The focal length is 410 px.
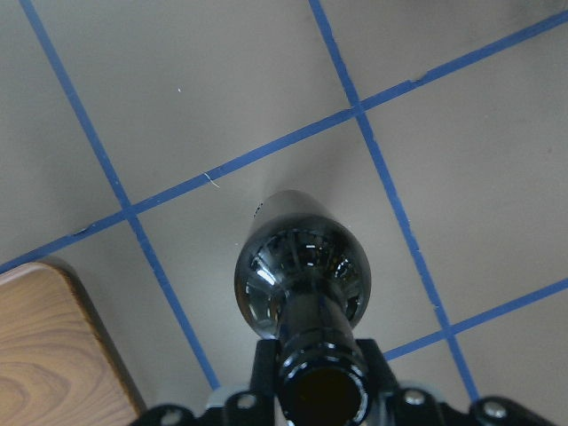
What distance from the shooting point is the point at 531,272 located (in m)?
0.408

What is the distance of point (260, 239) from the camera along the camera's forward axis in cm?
21.2

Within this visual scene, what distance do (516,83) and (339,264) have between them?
0.986ft

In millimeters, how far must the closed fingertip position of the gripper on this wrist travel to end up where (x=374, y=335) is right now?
278

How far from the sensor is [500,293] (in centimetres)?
41.1

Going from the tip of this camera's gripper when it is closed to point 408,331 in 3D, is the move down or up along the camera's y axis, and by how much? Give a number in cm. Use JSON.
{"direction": "down", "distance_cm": 6.2}

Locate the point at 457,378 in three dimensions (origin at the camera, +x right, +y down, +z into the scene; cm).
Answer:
(17.7, 17.0, 42.4)

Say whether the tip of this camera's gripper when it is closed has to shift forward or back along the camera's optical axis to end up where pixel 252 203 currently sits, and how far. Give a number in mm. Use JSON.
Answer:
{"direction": "forward", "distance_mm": 241}

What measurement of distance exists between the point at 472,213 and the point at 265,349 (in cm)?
31.8

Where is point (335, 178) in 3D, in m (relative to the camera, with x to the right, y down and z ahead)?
(0.048, -0.033, 0.397)

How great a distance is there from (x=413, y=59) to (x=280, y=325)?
311 mm

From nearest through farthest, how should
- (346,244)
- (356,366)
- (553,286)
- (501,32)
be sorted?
(356,366) → (346,244) → (501,32) → (553,286)

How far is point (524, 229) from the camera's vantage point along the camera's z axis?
1.318ft

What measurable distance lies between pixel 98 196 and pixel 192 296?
0.134 meters

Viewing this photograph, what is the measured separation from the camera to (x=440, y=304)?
0.413 metres

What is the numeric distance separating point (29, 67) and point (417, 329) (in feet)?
1.490

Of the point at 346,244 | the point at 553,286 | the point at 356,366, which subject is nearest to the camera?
the point at 356,366

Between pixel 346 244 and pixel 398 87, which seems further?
pixel 398 87

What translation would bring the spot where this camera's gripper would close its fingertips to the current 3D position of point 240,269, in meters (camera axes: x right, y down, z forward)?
(-0.035, -0.029, 0.052)

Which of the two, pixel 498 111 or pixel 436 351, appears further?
pixel 436 351

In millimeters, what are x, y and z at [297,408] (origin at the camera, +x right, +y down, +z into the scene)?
(4, 60, 127)

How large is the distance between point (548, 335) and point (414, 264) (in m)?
0.158

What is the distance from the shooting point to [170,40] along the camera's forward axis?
0.381 metres

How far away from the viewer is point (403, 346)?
42.0 cm

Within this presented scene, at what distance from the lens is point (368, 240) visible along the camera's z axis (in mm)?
405

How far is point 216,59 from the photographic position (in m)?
0.383

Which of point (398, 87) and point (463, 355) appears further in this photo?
point (463, 355)
